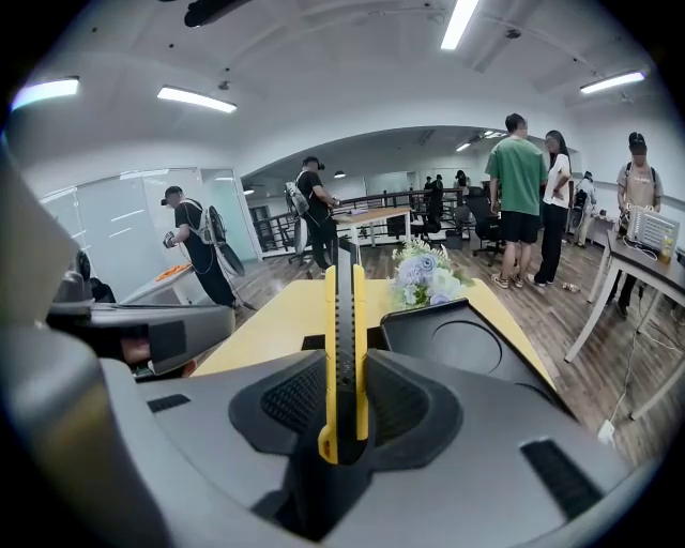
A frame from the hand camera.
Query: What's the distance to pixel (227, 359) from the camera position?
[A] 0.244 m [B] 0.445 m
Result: [A]
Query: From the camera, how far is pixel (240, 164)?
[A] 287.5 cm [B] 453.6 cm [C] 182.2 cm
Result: [A]
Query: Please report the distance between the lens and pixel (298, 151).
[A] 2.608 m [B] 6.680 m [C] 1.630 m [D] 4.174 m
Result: [A]
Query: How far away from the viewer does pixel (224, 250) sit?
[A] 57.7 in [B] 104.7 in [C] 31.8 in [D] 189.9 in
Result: [A]
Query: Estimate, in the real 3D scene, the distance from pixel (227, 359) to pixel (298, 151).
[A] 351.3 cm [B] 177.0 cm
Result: [A]
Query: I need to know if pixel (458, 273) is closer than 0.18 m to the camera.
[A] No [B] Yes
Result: [A]
